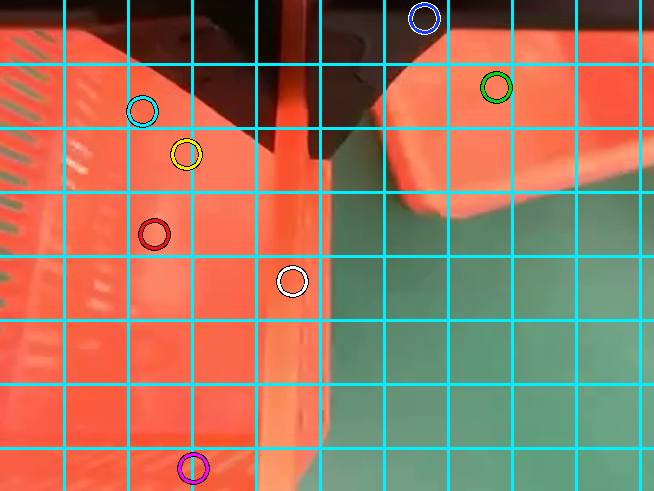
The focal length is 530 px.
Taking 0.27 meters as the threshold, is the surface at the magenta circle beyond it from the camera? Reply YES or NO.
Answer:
NO.
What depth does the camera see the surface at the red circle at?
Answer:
0.199 meters.
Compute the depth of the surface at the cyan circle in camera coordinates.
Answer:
0.210 meters.
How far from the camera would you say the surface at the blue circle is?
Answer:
0.034 meters.
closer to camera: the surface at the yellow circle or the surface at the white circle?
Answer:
The surface at the white circle.
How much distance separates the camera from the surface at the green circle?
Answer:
0.219 meters.
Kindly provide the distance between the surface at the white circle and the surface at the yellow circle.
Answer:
0.149 meters.
